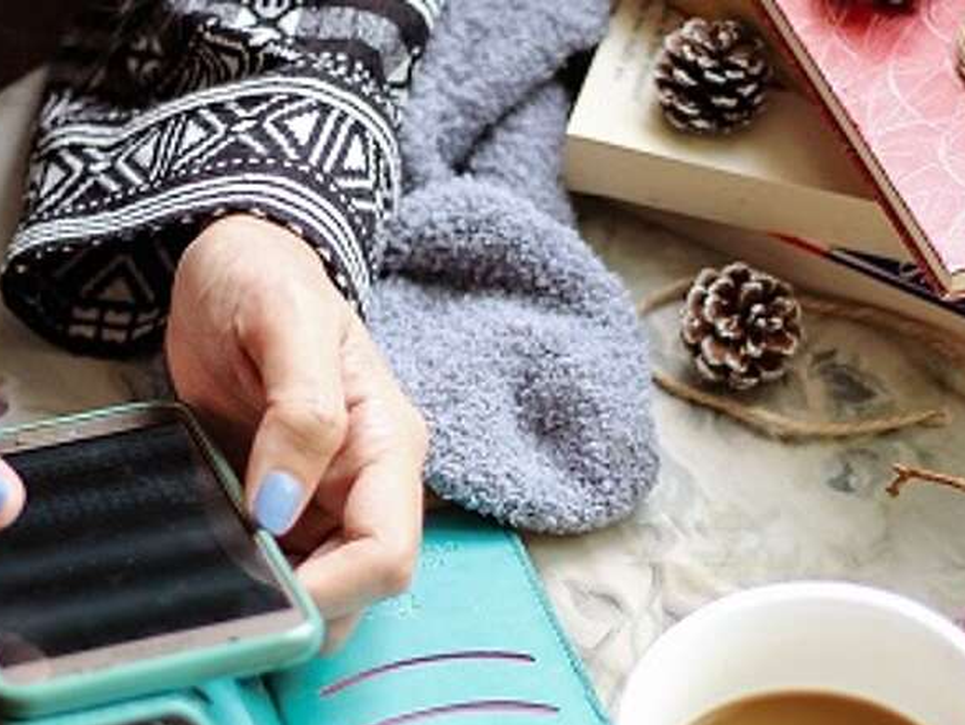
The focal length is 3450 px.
1. How far off is the smartphone from whoever took this picture? Use cm.
78.9 cm
2. To grasp the pine cone at (741, 325), what opening width is needed? Use cm.
3.3 cm
3. how far is it the mint green phone case at (409, 706) to the smartphone at (112, 570)
Use cm.
8.0 cm
